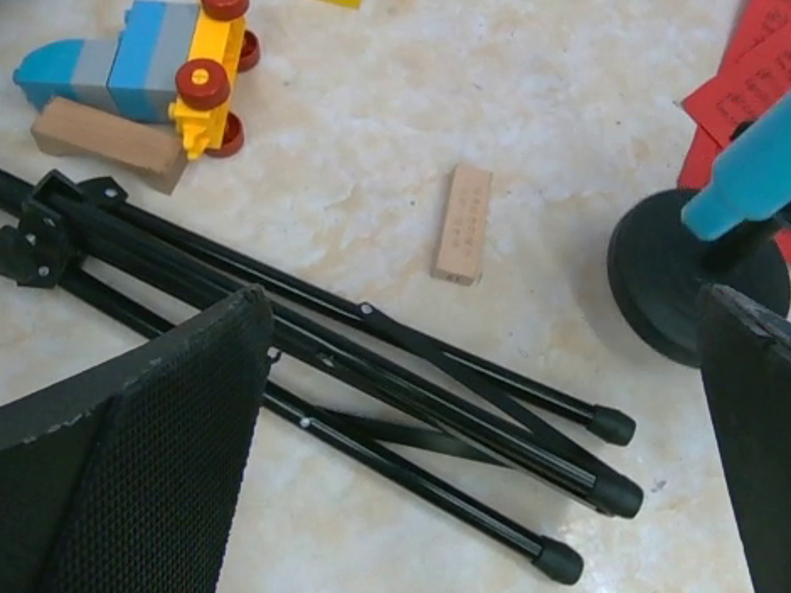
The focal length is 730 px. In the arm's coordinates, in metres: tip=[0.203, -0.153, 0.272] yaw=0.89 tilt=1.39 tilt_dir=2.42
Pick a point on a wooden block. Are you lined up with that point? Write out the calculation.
Wooden block: at (465, 216)
Spot straight below the gripper: (353, 494)
Error right in the picture ≈ 0.051 m
Error up in the picture ≈ 0.160 m
Picture right, in the arm's axes = (cos(yaw), sin(yaw)) = (cos(0.89), sin(0.89)) = (0.629, 0.777)
Picture up, in the arm's axes = (-sin(yaw), cos(yaw)) = (-0.777, 0.629)
Move = error right × picture right + error up × picture up = 0.051 × (0.629, 0.777) + 0.160 × (-0.777, 0.629) = (-0.092, 0.140) m
New position = tip + move = (0.203, -0.153) + (-0.092, 0.140) = (0.111, -0.013) m
Length of the move = √((-0.092)² + 0.140²) = 0.168 m
Lined up (within 0.02 m)? 0.168 ≥ 0.02, so no
